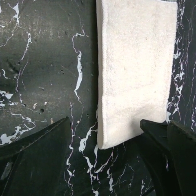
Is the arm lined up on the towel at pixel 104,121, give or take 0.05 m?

no

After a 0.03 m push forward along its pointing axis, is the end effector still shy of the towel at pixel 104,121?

yes

